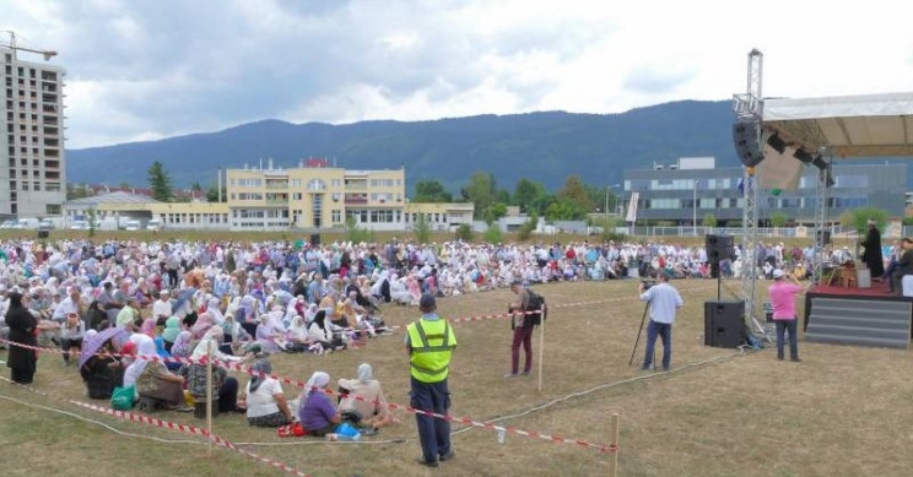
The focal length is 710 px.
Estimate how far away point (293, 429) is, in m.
7.691
